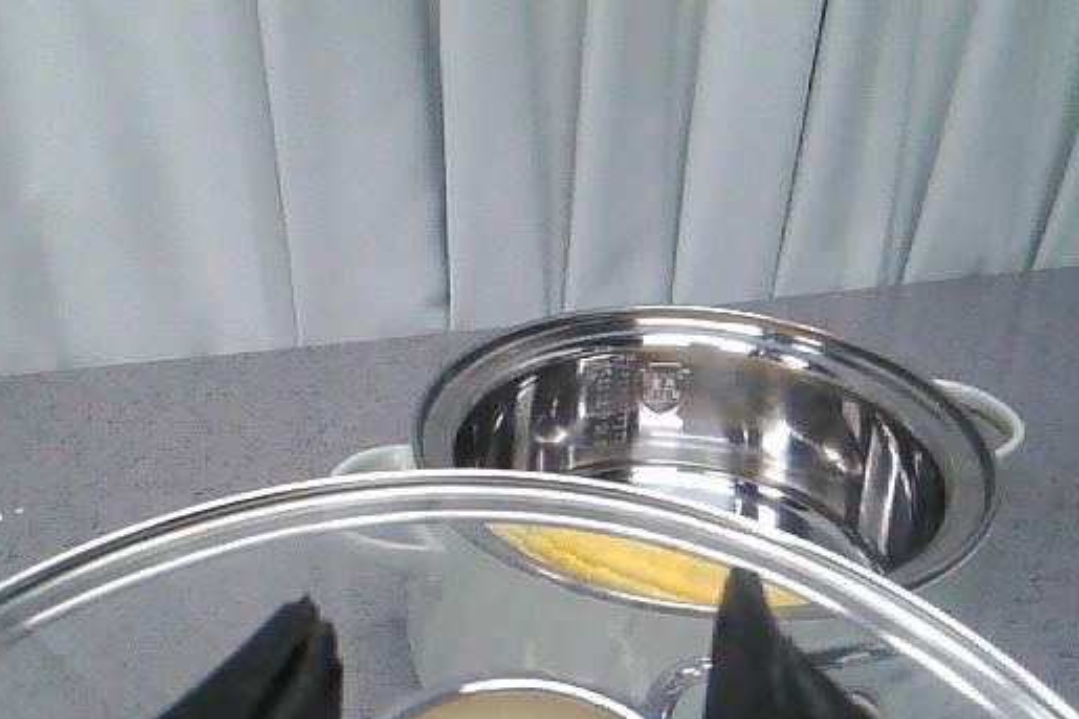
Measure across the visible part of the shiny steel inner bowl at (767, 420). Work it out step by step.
True size ≈ 23.1 cm
Opposite edges: (463, 358), (994, 490)
Size in the image = √((994 - 463)² + (490 - 358)²) = 547 px
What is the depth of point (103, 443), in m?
0.661
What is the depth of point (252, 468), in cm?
64.1
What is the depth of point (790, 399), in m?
0.506
